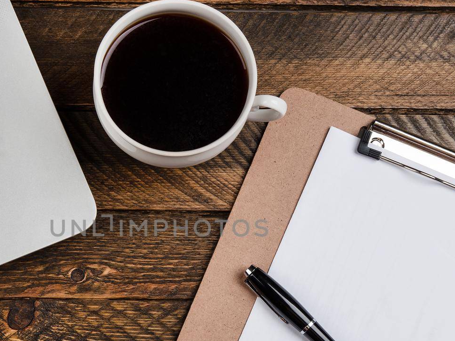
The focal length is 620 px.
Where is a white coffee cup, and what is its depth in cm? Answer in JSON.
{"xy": [214, 147], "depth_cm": 35.8}
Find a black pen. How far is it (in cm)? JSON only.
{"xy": [317, 335], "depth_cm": 41.6}
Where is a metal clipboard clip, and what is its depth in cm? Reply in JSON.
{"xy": [428, 161], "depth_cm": 43.4}
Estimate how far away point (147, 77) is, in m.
0.386
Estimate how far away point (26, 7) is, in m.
0.445
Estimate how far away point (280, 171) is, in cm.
43.7
